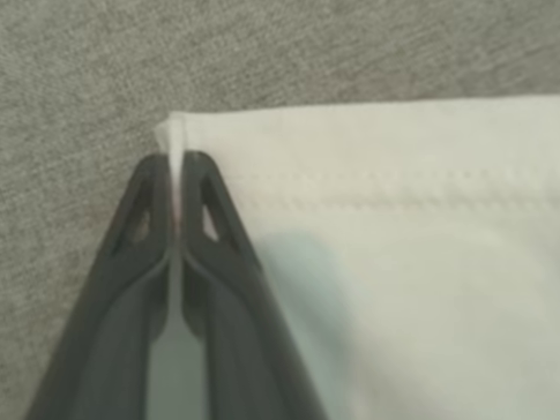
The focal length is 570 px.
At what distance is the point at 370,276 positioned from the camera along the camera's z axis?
9.6 centimetres

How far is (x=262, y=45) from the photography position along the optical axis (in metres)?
0.10

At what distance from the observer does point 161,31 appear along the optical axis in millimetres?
101

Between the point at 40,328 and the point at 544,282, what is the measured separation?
0.262 feet

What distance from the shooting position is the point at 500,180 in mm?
100

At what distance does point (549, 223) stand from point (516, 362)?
0.073 ft

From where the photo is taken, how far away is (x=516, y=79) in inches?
4.09

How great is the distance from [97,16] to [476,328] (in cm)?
8.4

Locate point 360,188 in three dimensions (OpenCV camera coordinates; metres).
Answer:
(0.013, -0.004, 0.099)

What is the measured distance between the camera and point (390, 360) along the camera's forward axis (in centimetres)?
9.4

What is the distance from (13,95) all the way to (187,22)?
3.6 cm

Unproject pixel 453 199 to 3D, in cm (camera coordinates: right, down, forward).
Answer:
(2.7, -0.2, 10.0)

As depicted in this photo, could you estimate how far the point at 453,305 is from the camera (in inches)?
3.80

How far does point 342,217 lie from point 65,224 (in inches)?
1.83

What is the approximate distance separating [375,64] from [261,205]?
3.2cm

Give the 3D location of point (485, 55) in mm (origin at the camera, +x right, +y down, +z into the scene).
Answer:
(35, -27, 104)

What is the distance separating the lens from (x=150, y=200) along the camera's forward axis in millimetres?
90

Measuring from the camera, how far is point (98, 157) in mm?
96
